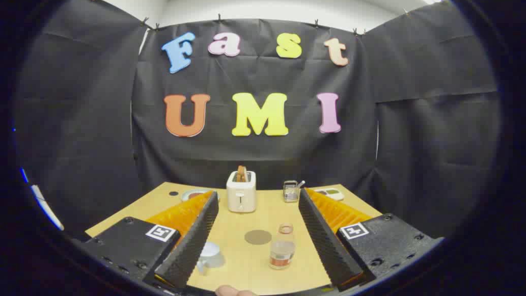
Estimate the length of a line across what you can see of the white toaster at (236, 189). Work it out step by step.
True size ≈ 11.6 cm
Opposite edges: (226, 189), (256, 189)
Size in pixels = 256 - 226 = 30 px
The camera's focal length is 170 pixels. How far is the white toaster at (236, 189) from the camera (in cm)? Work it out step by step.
Depth = focal length × true size / size in pixels = 170 × 11.6 / 30 = 65.7 cm
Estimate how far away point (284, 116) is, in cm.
102.7
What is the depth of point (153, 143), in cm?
94.7
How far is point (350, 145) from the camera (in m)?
1.048
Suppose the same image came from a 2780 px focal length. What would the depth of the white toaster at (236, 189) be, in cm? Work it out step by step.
Depth = focal length × true size / size in pixels = 2780 × 11.6 / 30 = 1074.9 cm
